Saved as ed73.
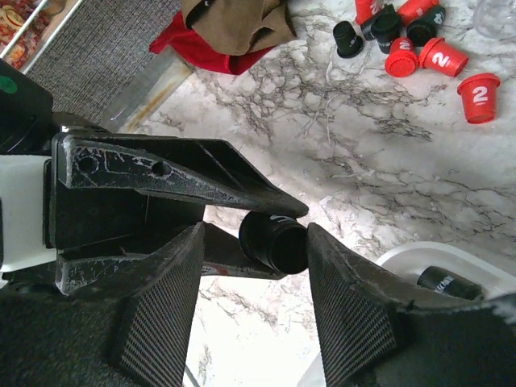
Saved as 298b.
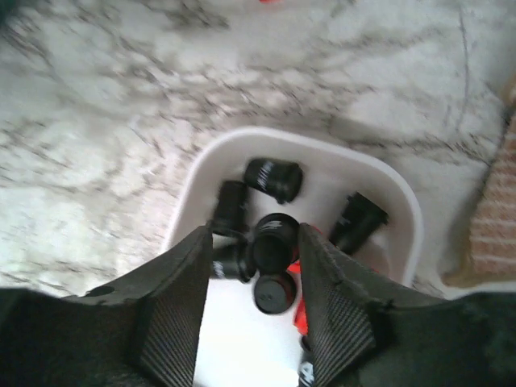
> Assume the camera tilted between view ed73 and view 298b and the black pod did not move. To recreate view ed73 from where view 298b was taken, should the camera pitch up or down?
down
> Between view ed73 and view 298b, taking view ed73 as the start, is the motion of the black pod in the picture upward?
no
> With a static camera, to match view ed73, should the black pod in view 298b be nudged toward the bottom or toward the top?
toward the top
